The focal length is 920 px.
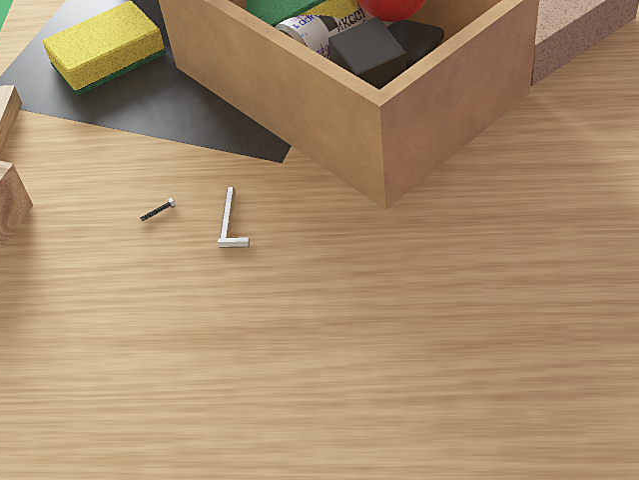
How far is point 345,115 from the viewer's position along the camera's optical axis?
76.0 cm

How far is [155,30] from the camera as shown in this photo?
37.43 inches

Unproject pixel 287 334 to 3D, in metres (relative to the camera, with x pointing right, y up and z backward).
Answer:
(-0.026, -0.075, -0.731)

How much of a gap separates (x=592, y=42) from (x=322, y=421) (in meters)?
0.487

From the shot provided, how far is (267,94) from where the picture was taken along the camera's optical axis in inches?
33.21

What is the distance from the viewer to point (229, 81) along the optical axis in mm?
887

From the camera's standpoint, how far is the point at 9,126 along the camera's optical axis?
0.915 metres

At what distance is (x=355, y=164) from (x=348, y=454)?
25.8cm

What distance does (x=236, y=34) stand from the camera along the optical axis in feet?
2.689

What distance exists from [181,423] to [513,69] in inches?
16.91

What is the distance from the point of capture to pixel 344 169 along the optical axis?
817 millimetres

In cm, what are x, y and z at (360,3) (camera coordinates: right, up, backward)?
(3.7, 21.0, -82.1)

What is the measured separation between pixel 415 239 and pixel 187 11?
308 millimetres

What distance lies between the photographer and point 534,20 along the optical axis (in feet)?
2.676

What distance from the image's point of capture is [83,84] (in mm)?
939

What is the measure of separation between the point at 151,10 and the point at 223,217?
338mm

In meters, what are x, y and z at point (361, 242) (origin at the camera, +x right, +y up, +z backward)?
(0.036, -0.002, -0.784)
